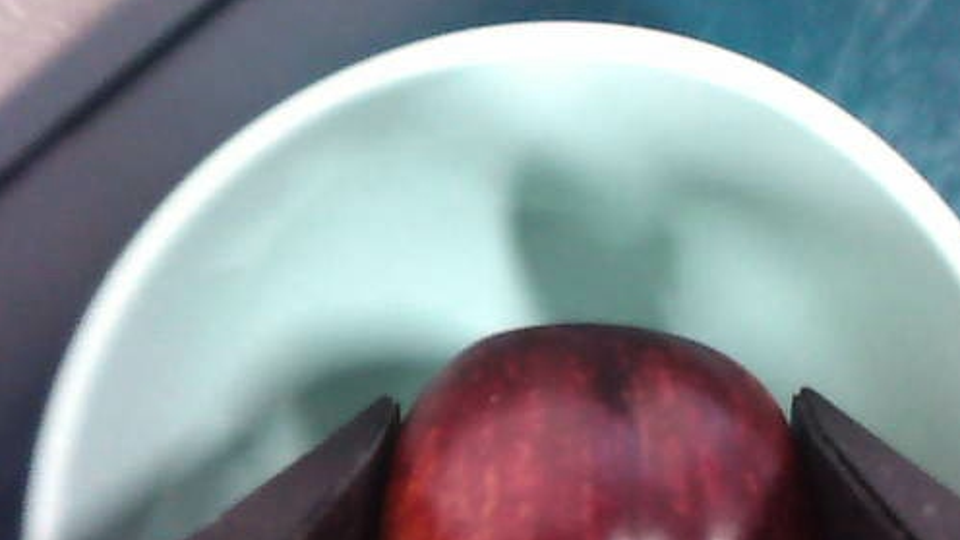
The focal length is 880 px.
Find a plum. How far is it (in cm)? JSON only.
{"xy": [599, 496], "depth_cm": 8.9}
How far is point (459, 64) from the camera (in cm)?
11.6
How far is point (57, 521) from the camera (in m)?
0.100
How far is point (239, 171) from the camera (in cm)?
11.1
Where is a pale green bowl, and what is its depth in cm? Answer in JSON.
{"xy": [256, 266], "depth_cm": 12.6}
